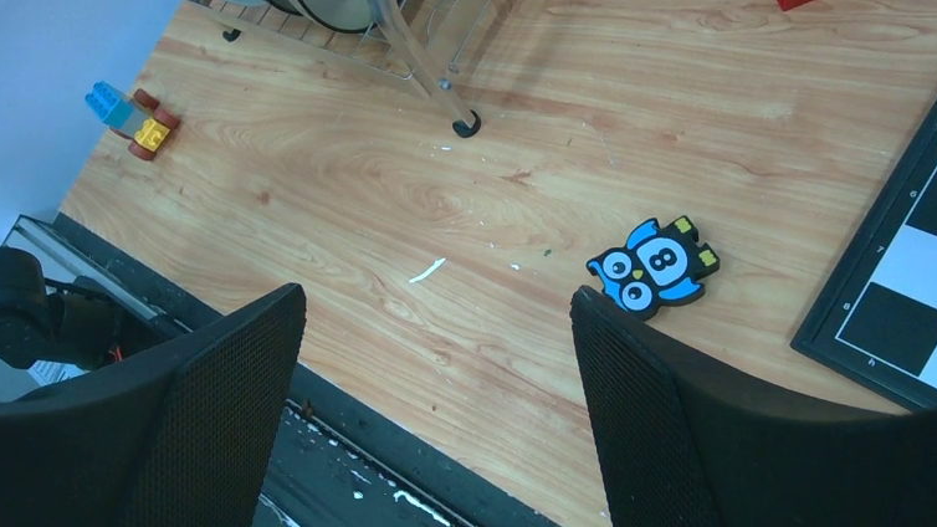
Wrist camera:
[request] If x were measured leftward from the right edge, which of the blue owl toy and the image centre would have the higher x, the object or the centre?
[reply] the centre
[request] From the camera's view, is the claim 'the black strip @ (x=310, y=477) is not left of the blue owl toy' mistaken?
[reply] yes
[request] If you guide a person facing the camera toward the black strip by clock directions, with 12 straight ahead, is it closer to 9 o'clock or 3 o'clock?
[reply] 3 o'clock
[request] If the gripper ignored the item closer to the image's bottom edge, which of the blue owl toy or the black strip would it pick?
[reply] the blue owl toy
